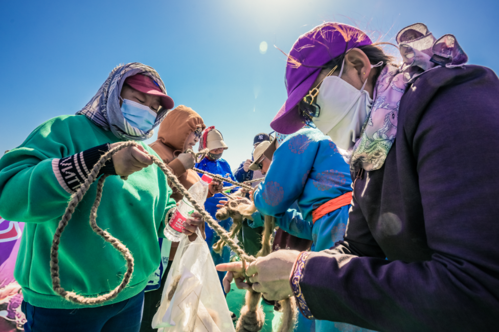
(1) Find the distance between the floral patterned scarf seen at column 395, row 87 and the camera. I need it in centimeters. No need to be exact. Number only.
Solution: 52
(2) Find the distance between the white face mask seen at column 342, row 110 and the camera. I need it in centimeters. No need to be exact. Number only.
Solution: 62
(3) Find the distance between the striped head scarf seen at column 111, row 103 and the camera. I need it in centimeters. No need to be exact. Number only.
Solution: 88
